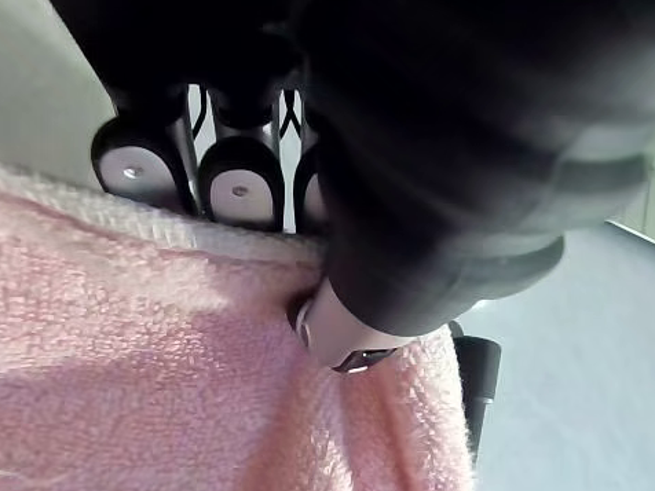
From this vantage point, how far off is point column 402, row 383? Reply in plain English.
11.0 centimetres.

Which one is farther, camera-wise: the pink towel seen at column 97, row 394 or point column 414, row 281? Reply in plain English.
The pink towel seen at column 97, row 394 sits farther back.

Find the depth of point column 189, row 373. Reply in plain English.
Close to 11.0 centimetres.

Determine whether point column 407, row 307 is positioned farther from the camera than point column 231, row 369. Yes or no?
No.

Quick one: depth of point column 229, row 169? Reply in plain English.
It's about 9.2 centimetres away.

